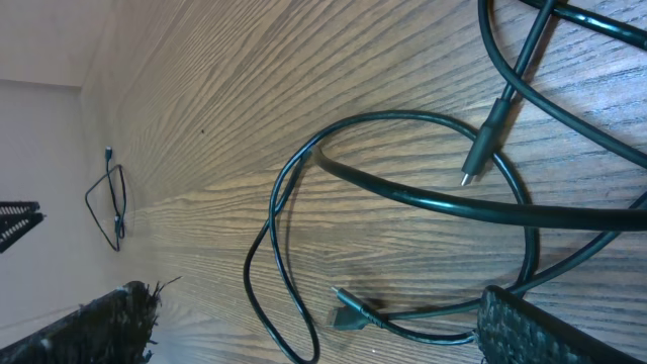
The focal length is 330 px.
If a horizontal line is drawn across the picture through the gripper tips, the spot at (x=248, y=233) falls above it.
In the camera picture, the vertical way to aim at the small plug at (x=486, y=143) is up.
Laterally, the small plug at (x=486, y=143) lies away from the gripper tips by 71 millimeters right.
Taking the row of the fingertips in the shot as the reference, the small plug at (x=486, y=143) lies above it.
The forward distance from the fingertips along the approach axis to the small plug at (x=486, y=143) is 64 millimeters.
